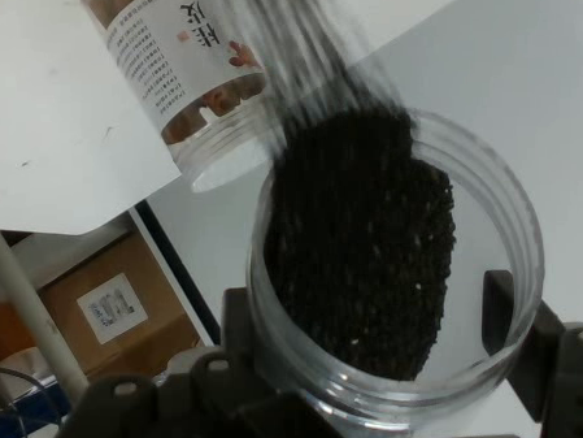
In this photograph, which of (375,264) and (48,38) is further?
(48,38)

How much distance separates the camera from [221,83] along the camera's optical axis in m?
0.37

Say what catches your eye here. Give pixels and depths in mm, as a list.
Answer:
- grains [361,254]: 187 mm
- spice jar [181,55]: 373 mm

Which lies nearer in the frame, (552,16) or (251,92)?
(251,92)

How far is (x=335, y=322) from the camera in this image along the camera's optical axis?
0.19m

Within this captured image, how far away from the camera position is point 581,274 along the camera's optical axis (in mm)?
964

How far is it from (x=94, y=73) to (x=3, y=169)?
0.12 m

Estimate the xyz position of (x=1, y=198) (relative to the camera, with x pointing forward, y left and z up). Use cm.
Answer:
(61.1, 22.8, 1.6)

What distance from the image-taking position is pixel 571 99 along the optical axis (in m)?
0.96

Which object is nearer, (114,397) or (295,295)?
(114,397)

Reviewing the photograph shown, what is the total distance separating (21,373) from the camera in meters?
1.31

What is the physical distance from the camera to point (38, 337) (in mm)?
1196

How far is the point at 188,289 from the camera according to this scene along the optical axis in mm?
1025

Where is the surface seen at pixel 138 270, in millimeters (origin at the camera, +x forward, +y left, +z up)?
(1412, 278, -95)

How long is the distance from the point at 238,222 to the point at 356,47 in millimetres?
503

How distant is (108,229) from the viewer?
132.5cm

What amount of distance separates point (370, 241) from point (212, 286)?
1076mm

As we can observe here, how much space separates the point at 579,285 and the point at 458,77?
0.29 m
